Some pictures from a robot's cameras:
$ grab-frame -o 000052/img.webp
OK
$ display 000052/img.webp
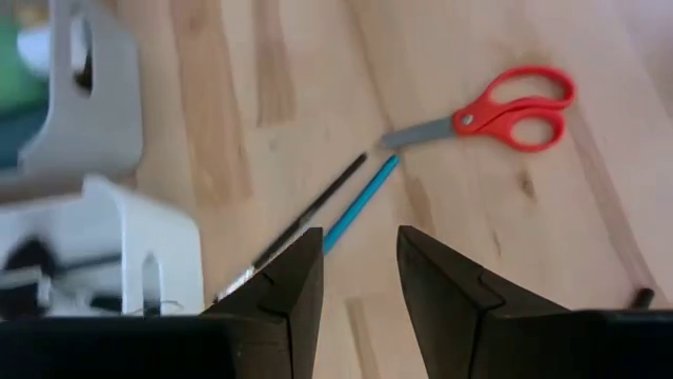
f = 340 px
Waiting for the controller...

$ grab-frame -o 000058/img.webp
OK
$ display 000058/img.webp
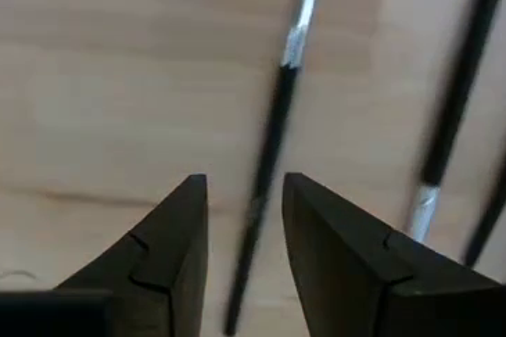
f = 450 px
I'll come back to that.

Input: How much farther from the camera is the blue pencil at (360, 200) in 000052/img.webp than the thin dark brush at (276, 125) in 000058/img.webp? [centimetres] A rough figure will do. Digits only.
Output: 8
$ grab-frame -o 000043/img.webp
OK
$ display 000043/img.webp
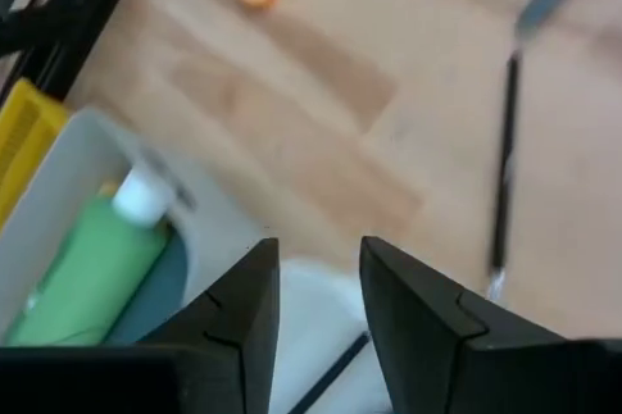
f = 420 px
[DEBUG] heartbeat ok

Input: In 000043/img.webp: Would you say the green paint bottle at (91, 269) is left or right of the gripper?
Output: left
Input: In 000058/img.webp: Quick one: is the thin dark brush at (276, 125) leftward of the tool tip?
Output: No.
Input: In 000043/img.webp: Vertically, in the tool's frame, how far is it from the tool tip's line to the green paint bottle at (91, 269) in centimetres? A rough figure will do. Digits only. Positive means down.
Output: 6
